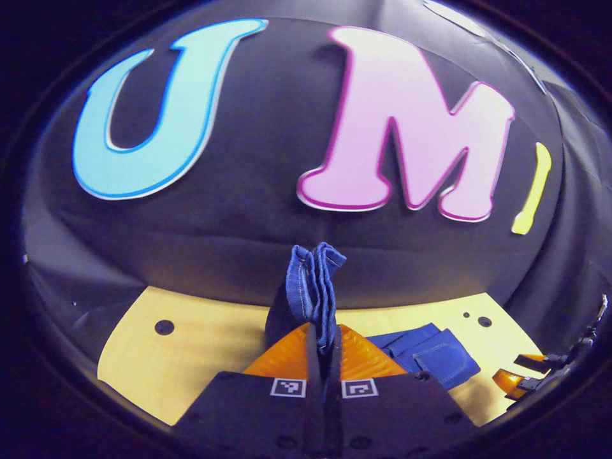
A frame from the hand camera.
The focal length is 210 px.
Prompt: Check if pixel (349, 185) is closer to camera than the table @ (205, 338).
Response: Yes.

